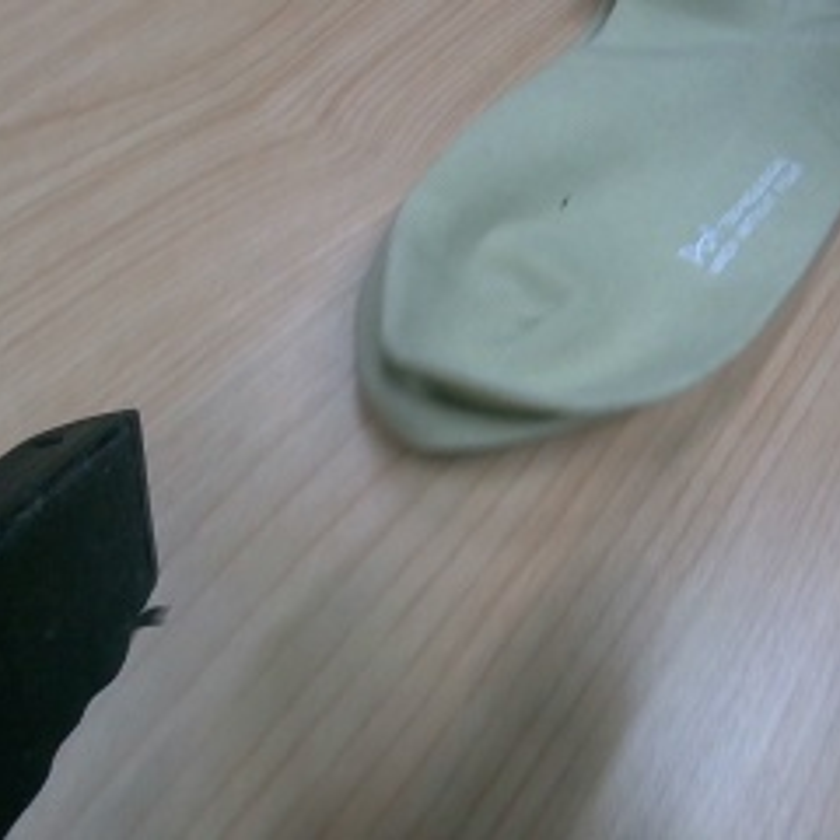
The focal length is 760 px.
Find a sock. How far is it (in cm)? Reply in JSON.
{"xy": [614, 225], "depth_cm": 17.1}
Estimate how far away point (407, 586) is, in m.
0.133
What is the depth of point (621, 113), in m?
0.180
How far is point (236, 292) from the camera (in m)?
0.157
